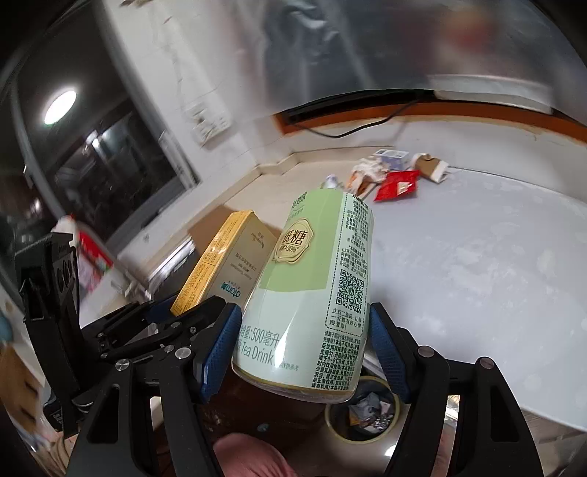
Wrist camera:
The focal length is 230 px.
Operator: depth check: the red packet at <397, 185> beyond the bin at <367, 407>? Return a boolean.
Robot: false
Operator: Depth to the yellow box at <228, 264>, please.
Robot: The estimated depth of the yellow box at <228, 264> from the camera is 20.3 cm.
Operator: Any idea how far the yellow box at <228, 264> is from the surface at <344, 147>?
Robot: The distance of the yellow box at <228, 264> from the surface at <344, 147> is about 52.4 cm.
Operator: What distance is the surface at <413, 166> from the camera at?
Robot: Looking through the camera, the surface at <413, 166> is about 43.6 cm away.
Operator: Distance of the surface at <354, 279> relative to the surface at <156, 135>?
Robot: The surface at <156, 135> and the surface at <354, 279> sit about 100.2 cm from each other.
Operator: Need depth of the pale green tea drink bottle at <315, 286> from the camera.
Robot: The distance from the camera to the pale green tea drink bottle at <315, 286> is 10.3 cm.
